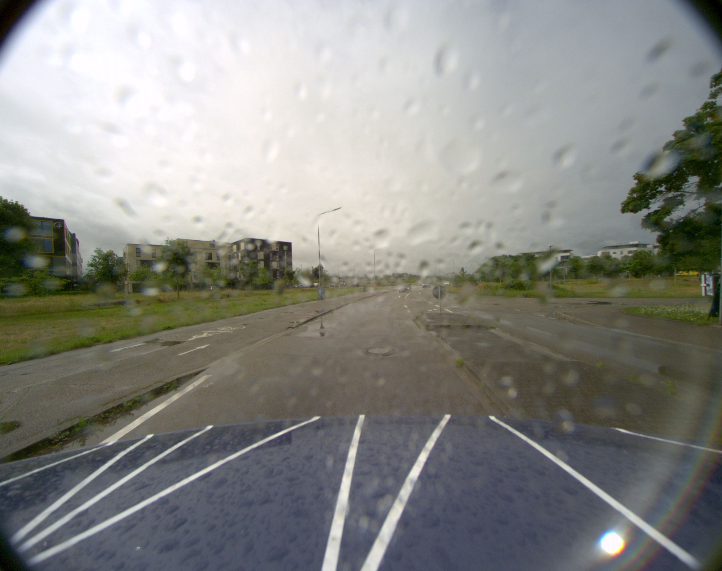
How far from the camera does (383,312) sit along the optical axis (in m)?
14.1

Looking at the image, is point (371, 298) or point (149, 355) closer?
point (149, 355)

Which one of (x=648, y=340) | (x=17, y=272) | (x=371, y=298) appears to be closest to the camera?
(x=648, y=340)

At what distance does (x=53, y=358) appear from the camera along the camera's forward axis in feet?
18.5

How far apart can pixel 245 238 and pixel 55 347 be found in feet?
260

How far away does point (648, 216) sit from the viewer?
12.6m

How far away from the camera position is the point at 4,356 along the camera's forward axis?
6088 mm

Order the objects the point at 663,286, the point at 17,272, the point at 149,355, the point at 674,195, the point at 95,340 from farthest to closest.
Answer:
the point at 663,286, the point at 17,272, the point at 674,195, the point at 95,340, the point at 149,355

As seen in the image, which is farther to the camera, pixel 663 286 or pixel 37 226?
pixel 663 286

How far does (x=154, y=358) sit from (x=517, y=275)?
3467cm

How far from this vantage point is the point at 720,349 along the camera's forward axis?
5.73 meters

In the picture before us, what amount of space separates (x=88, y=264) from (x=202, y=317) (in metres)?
31.6

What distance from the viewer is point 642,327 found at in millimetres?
8052

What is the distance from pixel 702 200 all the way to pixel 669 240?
2.44m

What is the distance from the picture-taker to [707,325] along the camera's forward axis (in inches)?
284

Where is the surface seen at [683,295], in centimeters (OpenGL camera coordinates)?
(2907, -65, -2292)

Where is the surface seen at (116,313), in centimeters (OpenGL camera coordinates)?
(-1612, -163, -1660)

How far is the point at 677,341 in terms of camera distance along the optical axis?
655 centimetres

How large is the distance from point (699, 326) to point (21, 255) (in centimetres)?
3134

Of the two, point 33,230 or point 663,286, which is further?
point 663,286

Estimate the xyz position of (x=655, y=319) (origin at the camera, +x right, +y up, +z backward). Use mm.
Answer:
(10188, -1089, -8829)

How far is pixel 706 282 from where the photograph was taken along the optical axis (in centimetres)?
1194

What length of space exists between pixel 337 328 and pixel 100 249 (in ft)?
131
